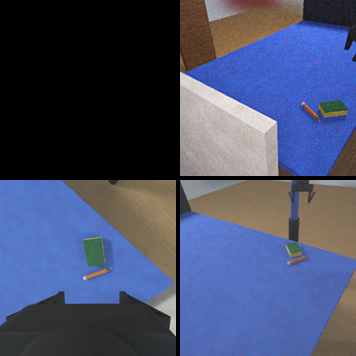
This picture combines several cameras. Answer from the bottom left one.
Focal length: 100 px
Distance from the claw tips to the marker seen at (96, 273) is estimated at 30 cm.
